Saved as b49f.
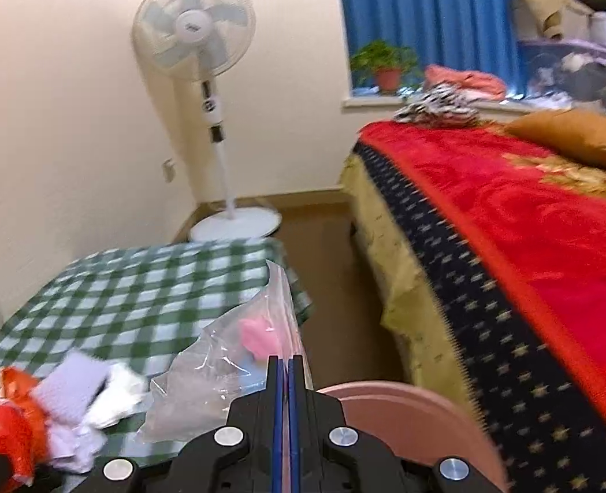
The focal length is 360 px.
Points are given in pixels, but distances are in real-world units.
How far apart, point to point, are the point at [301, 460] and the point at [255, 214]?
1.49 metres.

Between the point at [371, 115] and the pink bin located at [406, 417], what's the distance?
1.45 metres.

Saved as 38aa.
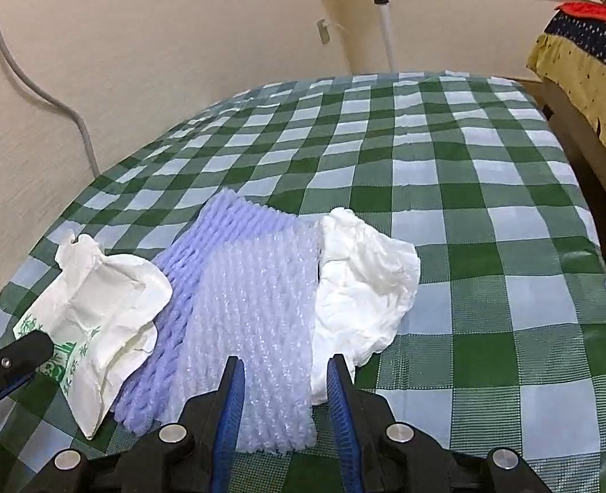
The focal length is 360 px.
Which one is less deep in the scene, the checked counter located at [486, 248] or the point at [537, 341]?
The point at [537, 341].

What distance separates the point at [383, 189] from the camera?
0.23 metres.

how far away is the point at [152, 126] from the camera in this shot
0.45 metres.

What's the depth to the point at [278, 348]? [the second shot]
0.13 metres.

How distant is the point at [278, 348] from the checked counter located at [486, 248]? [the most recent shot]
0.12 metres.

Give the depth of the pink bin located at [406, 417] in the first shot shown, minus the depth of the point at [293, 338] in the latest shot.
0.20 metres.

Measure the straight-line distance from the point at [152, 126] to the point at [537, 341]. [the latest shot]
0.50 metres.

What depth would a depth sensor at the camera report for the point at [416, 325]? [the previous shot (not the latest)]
0.50 metres.

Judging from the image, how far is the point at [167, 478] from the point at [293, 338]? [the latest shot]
0.08 metres.

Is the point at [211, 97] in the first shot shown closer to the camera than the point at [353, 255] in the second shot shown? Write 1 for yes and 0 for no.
0

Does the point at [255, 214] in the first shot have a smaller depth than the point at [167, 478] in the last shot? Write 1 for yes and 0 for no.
0

